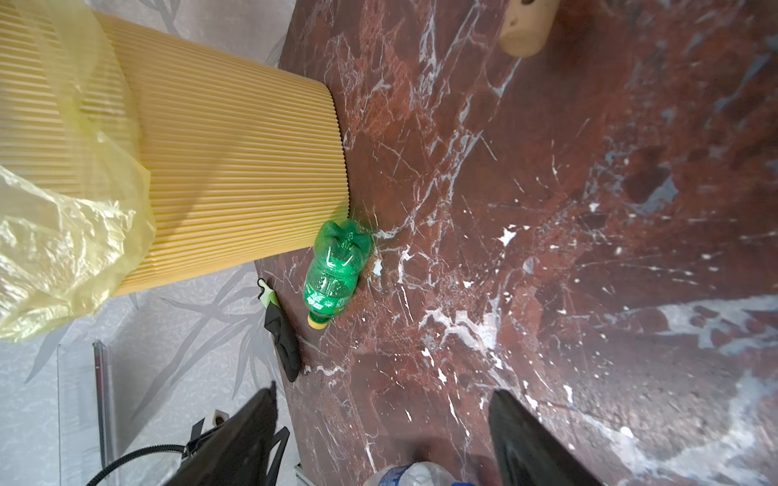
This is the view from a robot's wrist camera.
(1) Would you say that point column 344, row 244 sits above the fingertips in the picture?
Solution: yes
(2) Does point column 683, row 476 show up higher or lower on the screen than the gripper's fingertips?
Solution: lower
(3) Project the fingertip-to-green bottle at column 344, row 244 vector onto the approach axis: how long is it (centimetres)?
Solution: 20.0 cm
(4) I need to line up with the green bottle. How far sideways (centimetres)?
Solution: 3.4 cm to the left
